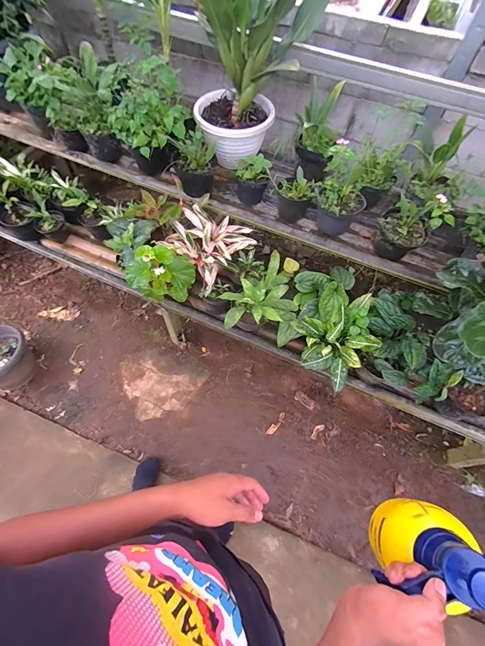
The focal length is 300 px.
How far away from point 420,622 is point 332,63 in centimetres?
165.5

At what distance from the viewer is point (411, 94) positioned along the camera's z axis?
4.023 feet

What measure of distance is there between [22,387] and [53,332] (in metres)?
0.34

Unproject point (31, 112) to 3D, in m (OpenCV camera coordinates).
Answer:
(-0.931, -0.928, 1.334)

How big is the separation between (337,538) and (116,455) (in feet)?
3.40

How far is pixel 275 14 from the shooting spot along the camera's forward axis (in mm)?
1037

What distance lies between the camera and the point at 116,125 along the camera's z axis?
1191mm

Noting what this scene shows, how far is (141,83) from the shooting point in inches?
40.73

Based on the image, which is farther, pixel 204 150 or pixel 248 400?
pixel 248 400

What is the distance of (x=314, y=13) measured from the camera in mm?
1151

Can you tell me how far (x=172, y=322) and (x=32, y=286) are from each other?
107.3cm

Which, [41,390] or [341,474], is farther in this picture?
[41,390]

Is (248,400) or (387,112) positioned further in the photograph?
(248,400)

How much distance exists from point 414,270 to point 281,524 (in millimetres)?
1182

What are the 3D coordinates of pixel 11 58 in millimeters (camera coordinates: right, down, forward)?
(-915, -1046, 1197)

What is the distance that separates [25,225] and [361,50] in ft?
5.95

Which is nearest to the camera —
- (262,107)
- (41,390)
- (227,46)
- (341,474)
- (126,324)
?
(227,46)

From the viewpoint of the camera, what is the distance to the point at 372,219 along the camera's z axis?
128.8 cm

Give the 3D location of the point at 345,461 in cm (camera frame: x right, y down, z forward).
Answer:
(49.0, 65.6, 143.8)

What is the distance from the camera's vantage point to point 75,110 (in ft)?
4.19

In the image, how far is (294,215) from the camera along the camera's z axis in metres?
1.23

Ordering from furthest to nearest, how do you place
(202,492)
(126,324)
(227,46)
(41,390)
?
1. (126,324)
2. (41,390)
3. (227,46)
4. (202,492)

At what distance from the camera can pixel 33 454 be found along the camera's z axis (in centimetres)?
140.1
